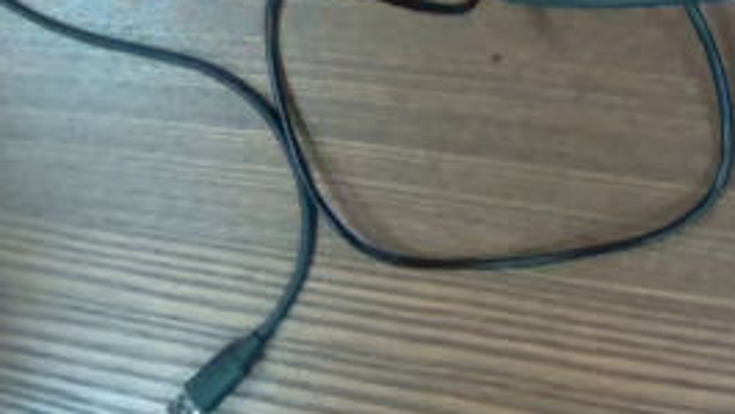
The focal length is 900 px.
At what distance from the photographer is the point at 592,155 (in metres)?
0.304

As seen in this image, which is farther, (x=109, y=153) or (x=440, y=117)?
(x=109, y=153)

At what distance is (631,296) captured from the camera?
30.9cm

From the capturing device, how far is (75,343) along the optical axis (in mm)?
355

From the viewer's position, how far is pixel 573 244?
31.0 cm

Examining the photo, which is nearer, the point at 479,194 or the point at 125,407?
the point at 479,194

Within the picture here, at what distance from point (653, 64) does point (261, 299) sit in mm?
156

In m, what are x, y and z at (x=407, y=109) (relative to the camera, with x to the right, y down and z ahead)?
(0.012, -0.034, 0.313)

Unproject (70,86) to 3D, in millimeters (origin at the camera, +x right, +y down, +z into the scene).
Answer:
(-116, -47, 337)

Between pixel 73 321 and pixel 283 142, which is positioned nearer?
pixel 283 142

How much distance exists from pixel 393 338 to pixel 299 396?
4.4 centimetres

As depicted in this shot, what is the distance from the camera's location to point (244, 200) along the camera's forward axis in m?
0.330

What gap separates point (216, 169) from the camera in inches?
13.01

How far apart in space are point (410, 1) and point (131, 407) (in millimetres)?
193

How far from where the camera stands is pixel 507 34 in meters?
0.302

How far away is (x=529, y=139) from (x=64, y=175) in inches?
6.95

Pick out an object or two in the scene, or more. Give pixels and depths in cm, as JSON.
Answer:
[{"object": "loose plug", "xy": [222, 376], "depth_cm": 33.5}]

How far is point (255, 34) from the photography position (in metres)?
0.319
